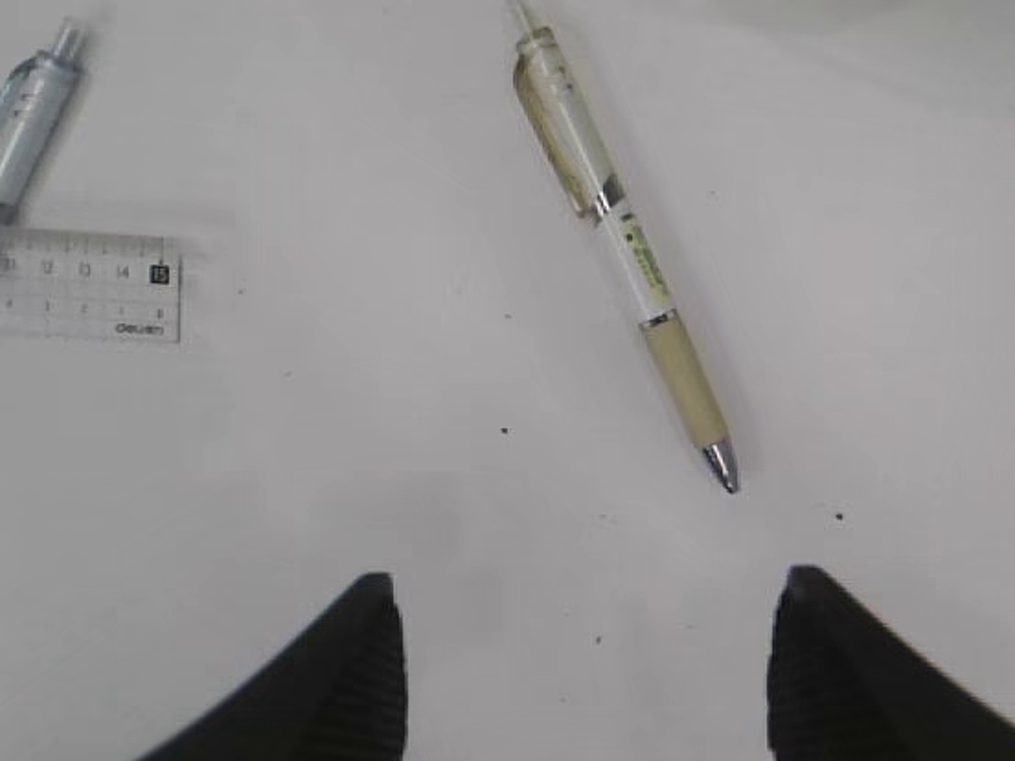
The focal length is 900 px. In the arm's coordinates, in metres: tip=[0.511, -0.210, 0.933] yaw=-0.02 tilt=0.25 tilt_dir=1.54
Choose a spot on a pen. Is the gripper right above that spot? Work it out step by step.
Pen: at (558, 111)
Going straight down, the gripper lands at: (573, 406)
Error right in the image ≈ -0.004 m
Error up in the image ≈ 0.082 m
Image right, in the arm's axes = (cos(yaw), sin(yaw)) = (cos(-0.02), sin(-0.02)) = (1.000, -0.020)
Image up, in the arm's axes = (-sin(yaw), cos(yaw)) = (0.020, 1.000)
Move = error right * image right + error up * image up = -0.004 * (1.000, -0.020) + 0.082 * (0.020, 1.000) = (-0.002, 0.082) m
Goal = tip + move = (0.511, -0.210) + (-0.002, 0.082) = (0.509, -0.128) m
Distance to move = sqrt((-0.002)^2 + 0.082^2) = 0.082 m
Lined up (within 0.02 m)? 0.082 >= 0.02, so no
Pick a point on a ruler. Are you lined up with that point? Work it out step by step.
Ruler: at (83, 285)
Going straight down, the gripper lands at: (573, 406)
Error right in the image ≈ -0.135 m
Error up in the image ≈ 0.035 m
Image right, in the arm's axes = (cos(yaw), sin(yaw)) = (cos(-0.02), sin(-0.02)) = (1.000, -0.020)
Image up, in the arm's axes = (-sin(yaw), cos(yaw)) = (0.020, 1.000)
Move = error right * image right + error up * image up = -0.135 * (1.000, -0.020) + 0.035 * (0.020, 1.000) = (-0.134, 0.038) m
Goal = tip + move = (0.511, -0.210) + (-0.134, 0.038) = (0.377, -0.172) m
Distance to move = sqrt((-0.134)^2 + 0.038^2) = 0.139 m
Lined up (within 0.02 m)? 0.139 >= 0.02, so no
